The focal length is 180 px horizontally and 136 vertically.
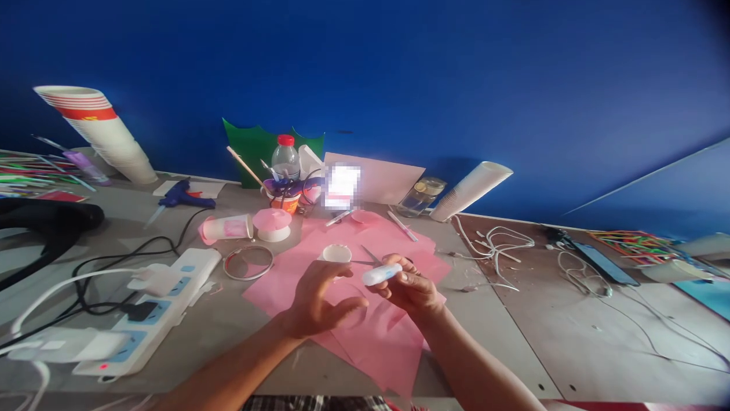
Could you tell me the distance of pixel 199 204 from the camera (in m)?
0.396

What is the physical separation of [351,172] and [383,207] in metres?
0.184

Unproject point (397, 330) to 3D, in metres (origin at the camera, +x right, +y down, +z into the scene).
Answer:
(0.051, 0.269, 0.309)

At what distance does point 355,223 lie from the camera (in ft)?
1.616

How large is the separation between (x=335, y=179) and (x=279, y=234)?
0.730 feet

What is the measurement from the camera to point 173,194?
385mm

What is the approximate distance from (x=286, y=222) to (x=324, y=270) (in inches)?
7.35

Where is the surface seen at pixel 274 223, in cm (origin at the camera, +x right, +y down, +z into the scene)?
(-17.5, 4.6, 33.7)

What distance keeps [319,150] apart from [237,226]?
285 mm

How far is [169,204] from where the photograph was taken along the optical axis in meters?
0.379

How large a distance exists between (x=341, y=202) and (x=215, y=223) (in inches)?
12.55

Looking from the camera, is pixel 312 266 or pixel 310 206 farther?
pixel 310 206

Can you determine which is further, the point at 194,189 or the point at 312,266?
the point at 194,189

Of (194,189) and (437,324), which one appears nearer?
(437,324)

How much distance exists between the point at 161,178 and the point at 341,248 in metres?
0.559

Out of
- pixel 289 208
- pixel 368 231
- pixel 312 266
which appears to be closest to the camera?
pixel 312 266

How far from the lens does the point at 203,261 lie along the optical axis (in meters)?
0.283

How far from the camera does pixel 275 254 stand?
35.6cm

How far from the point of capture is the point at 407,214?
0.602m

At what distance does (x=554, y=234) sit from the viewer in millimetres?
705

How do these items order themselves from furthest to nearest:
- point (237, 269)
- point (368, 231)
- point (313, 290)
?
point (368, 231), point (237, 269), point (313, 290)

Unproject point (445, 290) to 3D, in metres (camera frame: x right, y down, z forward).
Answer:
(0.166, 0.236, 0.412)

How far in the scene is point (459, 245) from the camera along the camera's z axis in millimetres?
538
